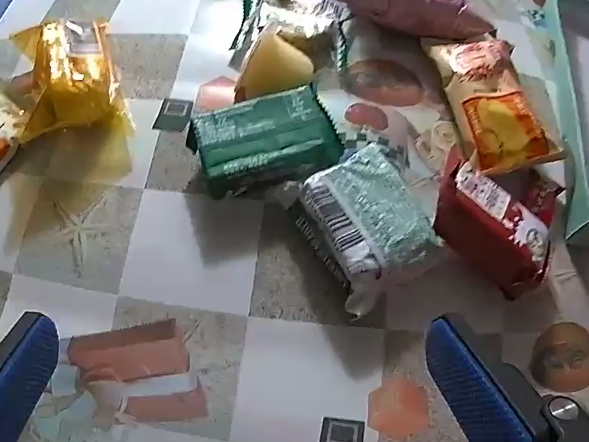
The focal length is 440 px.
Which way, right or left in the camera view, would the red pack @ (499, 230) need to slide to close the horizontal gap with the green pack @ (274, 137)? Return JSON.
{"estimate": "left"}
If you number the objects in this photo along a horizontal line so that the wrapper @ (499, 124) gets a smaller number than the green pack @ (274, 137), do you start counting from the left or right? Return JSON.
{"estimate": "right"}
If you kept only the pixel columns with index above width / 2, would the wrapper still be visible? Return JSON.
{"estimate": "yes"}
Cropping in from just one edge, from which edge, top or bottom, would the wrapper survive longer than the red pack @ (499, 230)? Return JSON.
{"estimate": "bottom"}
